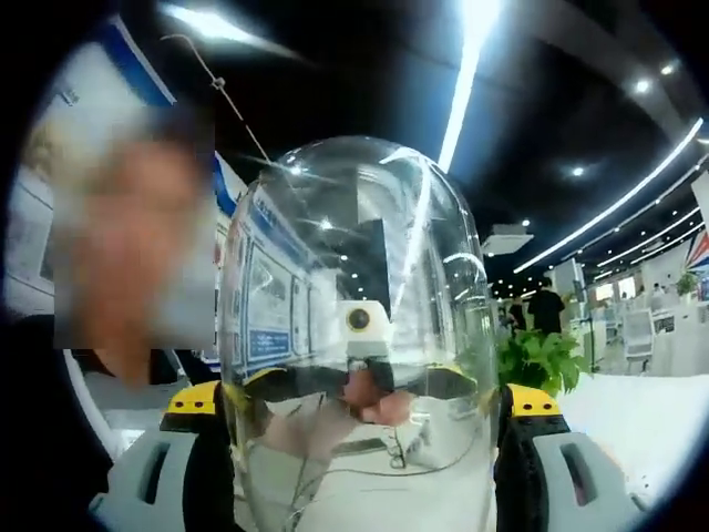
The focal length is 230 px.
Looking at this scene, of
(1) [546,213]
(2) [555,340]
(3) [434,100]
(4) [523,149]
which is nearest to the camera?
(2) [555,340]

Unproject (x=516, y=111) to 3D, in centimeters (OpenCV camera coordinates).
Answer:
(142.9, -150.9, 145.8)

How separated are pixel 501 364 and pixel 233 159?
7.947 ft

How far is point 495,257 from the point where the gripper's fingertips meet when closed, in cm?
482.4

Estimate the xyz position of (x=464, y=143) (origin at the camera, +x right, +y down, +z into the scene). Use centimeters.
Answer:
(104.8, -134.5, 202.6)

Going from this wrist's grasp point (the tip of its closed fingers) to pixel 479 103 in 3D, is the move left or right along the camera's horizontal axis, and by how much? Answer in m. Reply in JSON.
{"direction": "right", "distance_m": 1.021}

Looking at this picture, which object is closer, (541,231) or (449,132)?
(449,132)

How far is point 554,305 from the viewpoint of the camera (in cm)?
264.3

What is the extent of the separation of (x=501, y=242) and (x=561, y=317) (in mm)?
1649

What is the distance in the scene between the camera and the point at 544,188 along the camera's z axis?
2.32 m

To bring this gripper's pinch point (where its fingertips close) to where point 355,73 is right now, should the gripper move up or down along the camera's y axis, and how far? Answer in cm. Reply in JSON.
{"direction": "up", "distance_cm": 164.8}

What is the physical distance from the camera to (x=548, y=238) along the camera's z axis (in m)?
3.33

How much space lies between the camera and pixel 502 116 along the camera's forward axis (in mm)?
1581

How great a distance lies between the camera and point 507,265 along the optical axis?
4340 millimetres

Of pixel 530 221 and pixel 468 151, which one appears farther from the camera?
pixel 530 221

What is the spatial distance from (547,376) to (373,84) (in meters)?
2.13

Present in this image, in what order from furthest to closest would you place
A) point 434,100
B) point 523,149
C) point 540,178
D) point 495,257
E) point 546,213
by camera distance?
point 495,257
point 546,213
point 540,178
point 523,149
point 434,100

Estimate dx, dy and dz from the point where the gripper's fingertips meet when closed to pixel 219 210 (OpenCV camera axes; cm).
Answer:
(-120.9, -57.2, 150.8)

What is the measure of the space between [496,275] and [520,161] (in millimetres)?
3194

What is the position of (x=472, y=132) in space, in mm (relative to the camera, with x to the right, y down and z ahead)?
(1078, -1395, 1859)

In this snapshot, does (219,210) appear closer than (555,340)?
No

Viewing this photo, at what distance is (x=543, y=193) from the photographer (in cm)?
240.3

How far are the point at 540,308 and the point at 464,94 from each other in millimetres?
3146

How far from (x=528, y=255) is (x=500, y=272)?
795mm

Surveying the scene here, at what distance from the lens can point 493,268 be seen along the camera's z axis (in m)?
4.54

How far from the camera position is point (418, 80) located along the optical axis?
1387 millimetres

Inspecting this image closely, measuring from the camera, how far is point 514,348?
0.50m
